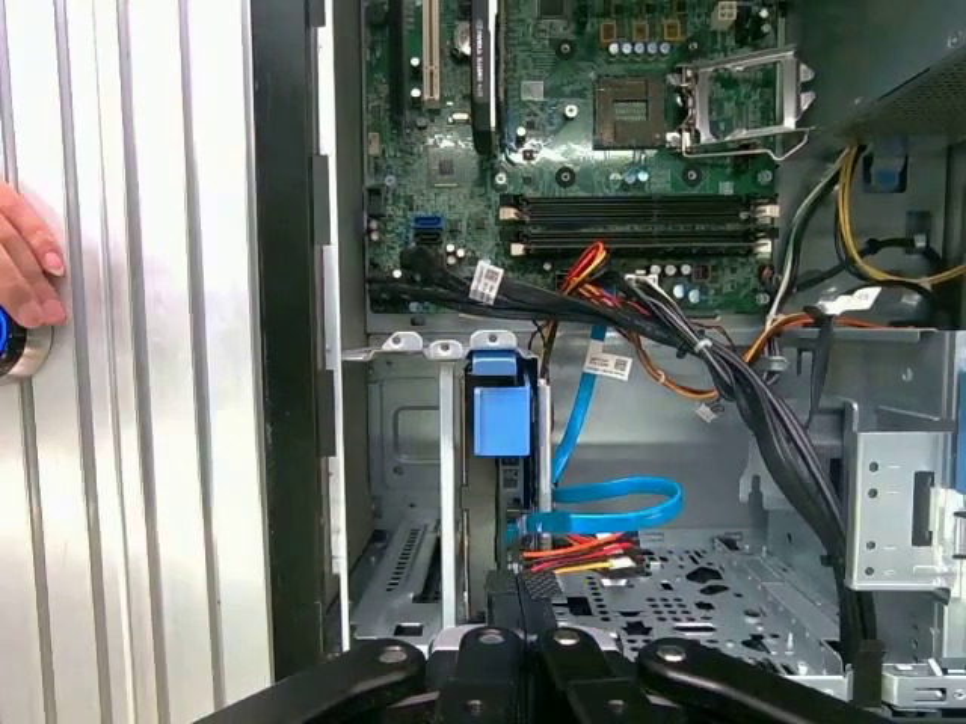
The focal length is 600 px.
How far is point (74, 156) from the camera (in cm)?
38.2
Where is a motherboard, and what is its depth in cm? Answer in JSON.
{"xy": [524, 119], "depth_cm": 35.6}
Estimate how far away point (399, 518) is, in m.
0.39
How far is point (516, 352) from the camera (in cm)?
22.7
